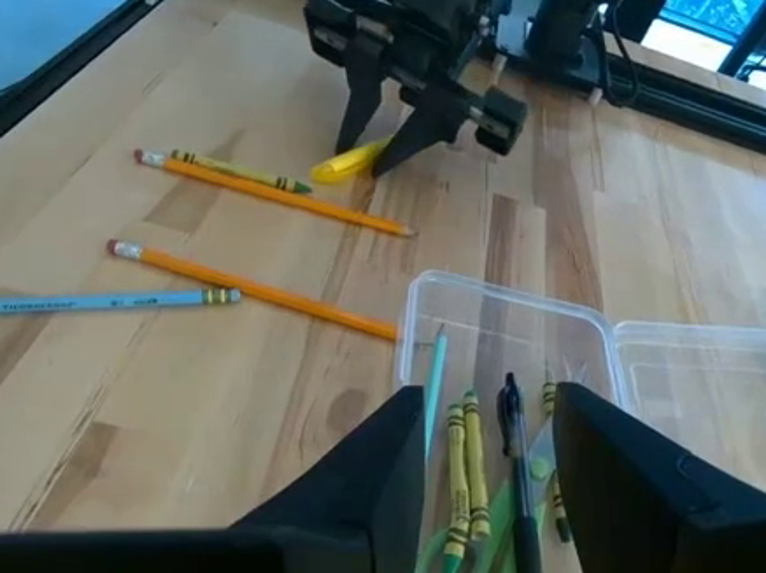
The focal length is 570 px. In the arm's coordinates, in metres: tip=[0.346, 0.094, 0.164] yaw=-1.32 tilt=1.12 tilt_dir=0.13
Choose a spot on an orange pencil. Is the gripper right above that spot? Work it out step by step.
Orange pencil: at (120, 247)
Spot straight below the gripper: below the picture
Error right in the picture ≈ -0.154 m
Error up in the picture ≈ 0.179 m
Picture right, in the arm's axes = (cos(yaw), sin(yaw)) = (cos(-1.32), sin(-1.32)) = (0.248, -0.969)
Picture up, in the arm's axes = (-sin(yaw), cos(yaw)) = (0.969, 0.248)
Move = error right × picture right + error up × picture up = -0.154 × (0.248, -0.969) + 0.179 × (0.969, 0.248) = (0.135, 0.194) m
Target = tip + move = (0.346, 0.094) + (0.135, 0.194) = (0.481, 0.288) m
Distance to move = √(0.135² + 0.194²) = 0.236 m
Lined up (within 0.02 m)? 0.236 ≥ 0.02, so no
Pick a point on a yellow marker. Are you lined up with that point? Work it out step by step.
Yellow marker: at (475, 440)
Spot straight below the gripper: below the picture
Error right in the picture ≈ 0.046 m
Error up in the picture ≈ 0.084 m
Picture right, in the arm's axes = (cos(yaw), sin(yaw)) = (cos(-1.32), sin(-1.32)) = (0.248, -0.969)
Picture up, in the arm's axes = (-sin(yaw), cos(yaw)) = (0.969, 0.248)
Move = error right × picture right + error up × picture up = 0.046 × (0.248, -0.969) + 0.084 × (0.969, 0.248) = (0.093, -0.024) m
Target = tip + move = (0.346, 0.094) + (0.093, -0.024) = (0.439, 0.070) m
Distance to move = √(0.093² + (-0.024)²) = 0.096 m
Lined up (within 0.02 m)? 0.096 ≥ 0.02, so no
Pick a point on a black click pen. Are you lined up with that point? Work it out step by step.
Black click pen: at (510, 405)
Spot straight below the gripper: below the picture
Error right in the picture ≈ 0.071 m
Error up in the picture ≈ 0.116 m
Picture right, in the arm's axes = (cos(yaw), sin(yaw)) = (cos(-1.32), sin(-1.32)) = (0.248, -0.969)
Picture up, in the arm's axes = (-sin(yaw), cos(yaw)) = (0.969, 0.248)
Move = error right × picture right + error up × picture up = 0.071 × (0.248, -0.969) + 0.116 × (0.969, 0.248) = (0.130, -0.040) m
Target = tip + move = (0.346, 0.094) + (0.130, -0.040) = (0.476, 0.054) m
Distance to move = √(0.130² + (-0.040)²) = 0.136 m
Lined up (within 0.02 m)? 0.136 ≥ 0.02, so no
